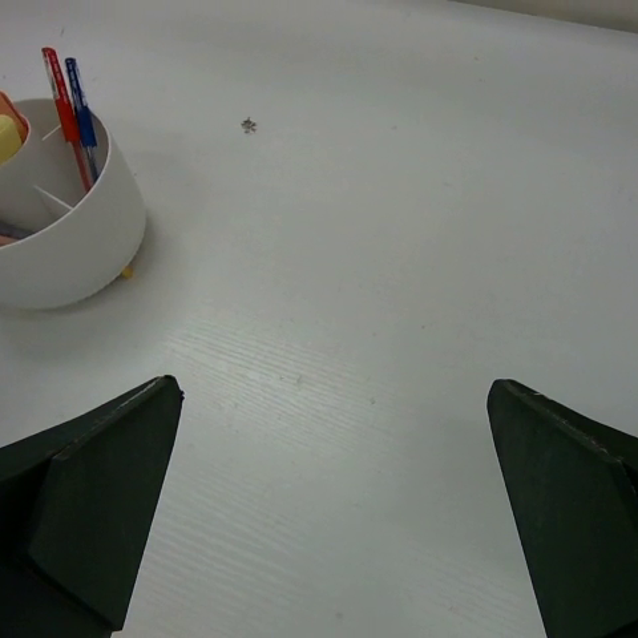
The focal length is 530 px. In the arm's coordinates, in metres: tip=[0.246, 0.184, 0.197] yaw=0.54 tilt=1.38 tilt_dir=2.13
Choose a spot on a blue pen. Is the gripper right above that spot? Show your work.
Blue pen: at (83, 112)
Going straight down, the gripper lands at: (357, 513)
Offset right in the picture ≈ -0.188 m
Offset up in the picture ≈ 0.256 m
Picture right, in the arm's axes = (cos(yaw), sin(yaw)) = (cos(0.54), sin(0.54)) = (0.858, 0.514)
Picture up, in the arm's axes = (-sin(yaw), cos(yaw)) = (-0.514, 0.858)
Move = offset right * picture right + offset up * picture up = -0.188 * (0.858, 0.514) + 0.256 * (-0.514, 0.858) = (-0.293, 0.123) m
Target = tip + move = (0.246, 0.184) + (-0.293, 0.123) = (-0.047, 0.307) m
Length of the move = sqrt((-0.293)^2 + 0.123^2) = 0.318 m
Lined up (within 0.02 m)? 0.318 >= 0.02, so no
